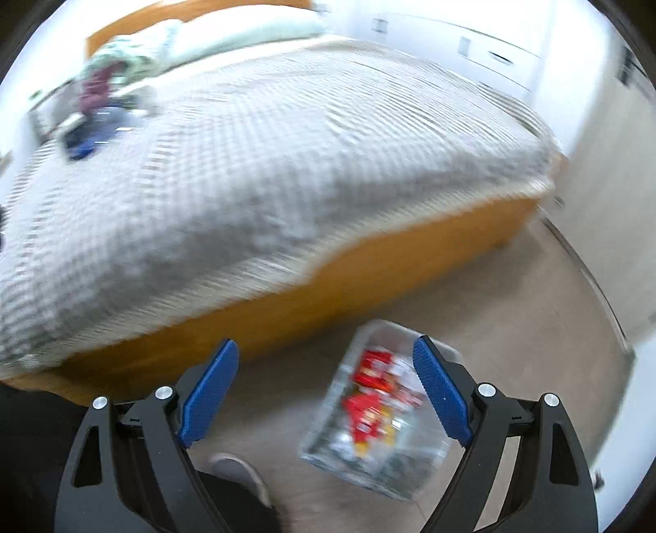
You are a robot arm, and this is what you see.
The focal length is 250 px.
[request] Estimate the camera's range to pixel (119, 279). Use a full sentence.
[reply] The depth of pixel (119, 279) is 166 mm.
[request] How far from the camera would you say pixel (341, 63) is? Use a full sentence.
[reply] The estimated depth of pixel (341, 63) from the camera is 462 mm.
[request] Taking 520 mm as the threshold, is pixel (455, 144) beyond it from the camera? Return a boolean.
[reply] false
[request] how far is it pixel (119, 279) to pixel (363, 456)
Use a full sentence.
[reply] The distance separating pixel (119, 279) and pixel (363, 456) is roughly 490 mm.
